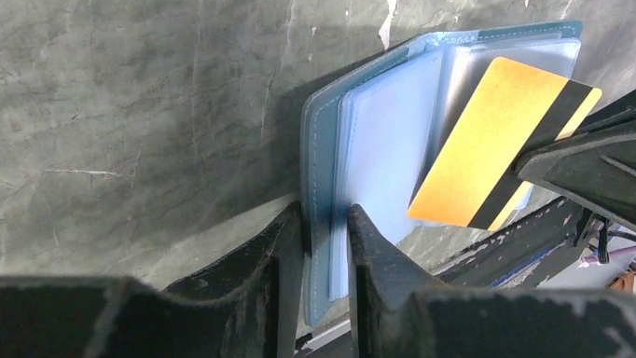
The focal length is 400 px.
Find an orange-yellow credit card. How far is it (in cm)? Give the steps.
Pixel: (493, 144)
Endpoints: (461, 225), (549, 73)
Size in the image = √((549 - 461)² + (225 - 73)²) = 176 px
Physical size ≈ 8.2 cm
Depth = focal length × physical size / size in the image = 400 × 8.2 / 176 = 18.6 cm
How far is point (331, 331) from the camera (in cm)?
22.9
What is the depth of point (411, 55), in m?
0.15
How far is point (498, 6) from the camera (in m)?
0.18
